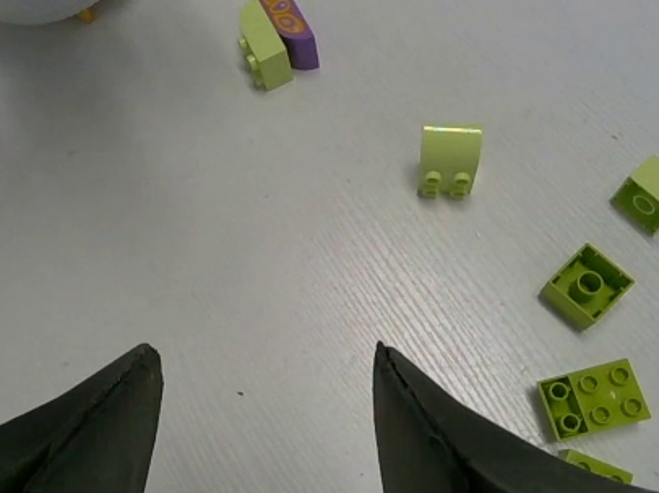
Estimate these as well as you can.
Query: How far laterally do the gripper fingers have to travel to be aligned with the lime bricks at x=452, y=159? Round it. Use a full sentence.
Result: Seen from the wrist camera, the lime bricks at x=452, y=159 is offset from the fingertips by 4in right.
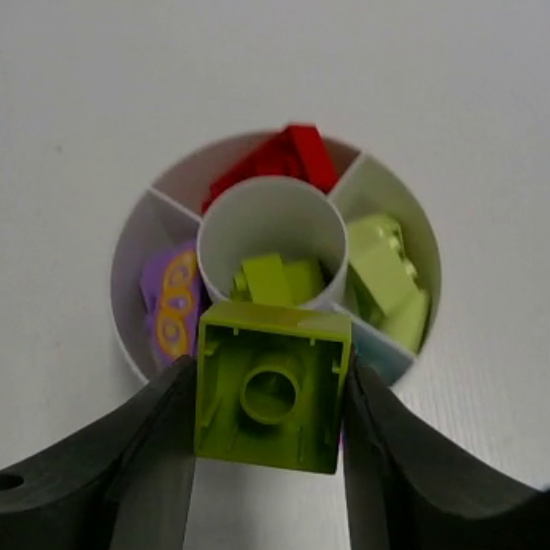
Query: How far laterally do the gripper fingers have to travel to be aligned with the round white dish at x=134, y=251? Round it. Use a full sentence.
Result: Seen from the wrist camera, the round white dish at x=134, y=251 is offset from the fingertips by 3in left.
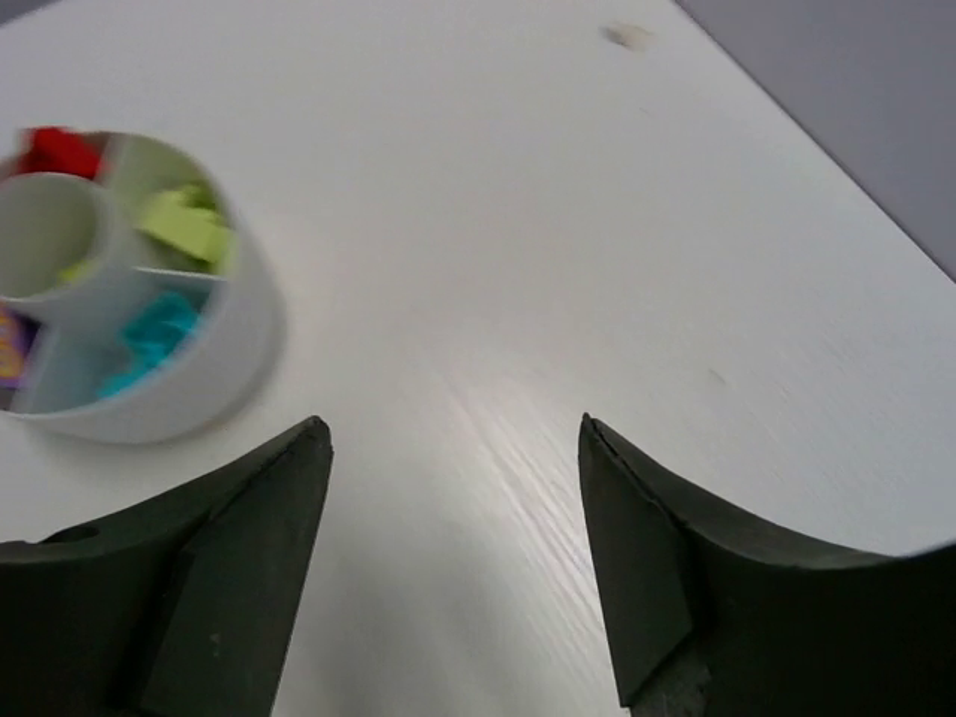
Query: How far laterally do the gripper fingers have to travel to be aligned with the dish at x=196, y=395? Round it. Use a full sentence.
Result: Seen from the wrist camera, the dish at x=196, y=395 is offset from the fingertips by 6in left.
